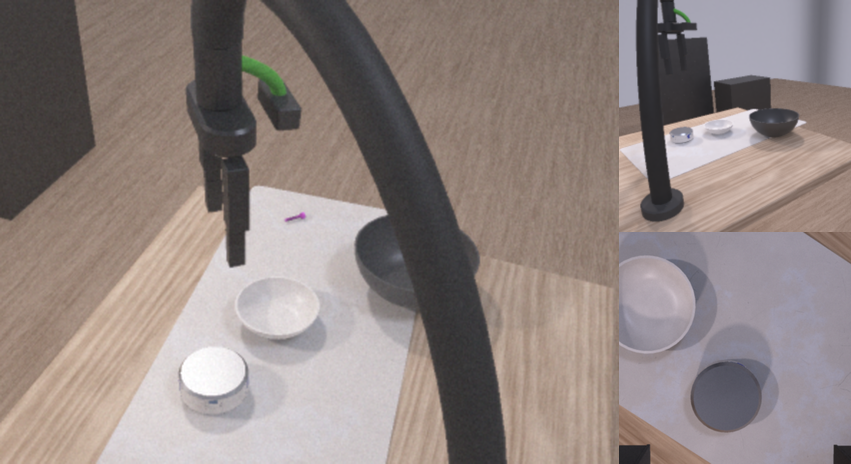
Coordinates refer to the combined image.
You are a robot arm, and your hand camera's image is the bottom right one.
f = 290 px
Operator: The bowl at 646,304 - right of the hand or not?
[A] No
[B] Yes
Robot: A
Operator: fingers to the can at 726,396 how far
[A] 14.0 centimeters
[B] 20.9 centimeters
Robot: B
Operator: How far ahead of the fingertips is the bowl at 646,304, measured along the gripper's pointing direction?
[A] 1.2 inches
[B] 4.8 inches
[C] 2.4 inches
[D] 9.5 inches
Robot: D
